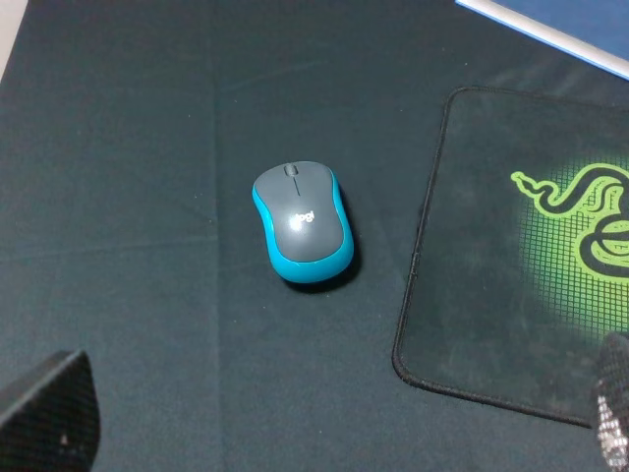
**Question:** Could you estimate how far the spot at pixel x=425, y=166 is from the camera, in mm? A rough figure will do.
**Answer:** roughly 436 mm

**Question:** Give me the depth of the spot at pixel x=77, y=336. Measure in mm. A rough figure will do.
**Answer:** roughly 378 mm

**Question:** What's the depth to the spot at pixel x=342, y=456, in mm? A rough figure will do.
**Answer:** roughly 333 mm

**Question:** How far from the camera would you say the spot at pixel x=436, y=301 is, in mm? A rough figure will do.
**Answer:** roughly 379 mm

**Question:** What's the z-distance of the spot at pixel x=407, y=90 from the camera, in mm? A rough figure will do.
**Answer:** roughly 475 mm

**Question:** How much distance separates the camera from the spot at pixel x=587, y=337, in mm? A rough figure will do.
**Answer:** roughly 362 mm

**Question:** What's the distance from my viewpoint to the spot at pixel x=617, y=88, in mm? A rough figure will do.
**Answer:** roughly 467 mm

